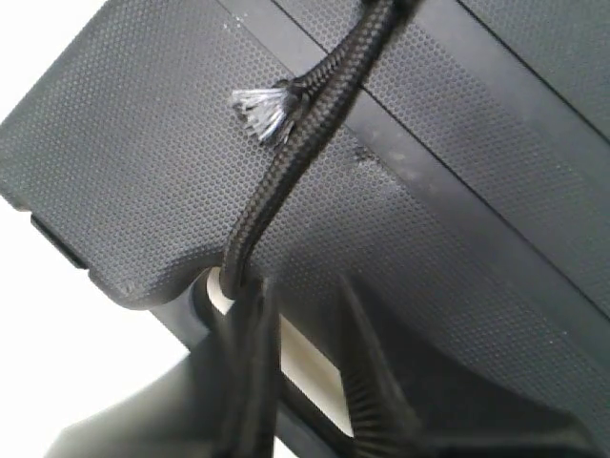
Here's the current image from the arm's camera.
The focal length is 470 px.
I want to know how far the surface at (397, 326) is from the camera. Measure in centimeters.
8.9 cm.

Could you estimate how far the surface at (444, 370) is from the camera? Measure in centimeters.
7.2 cm.

What's the depth to the surface at (402, 387)? Measure in centimeters.
6.6 cm.

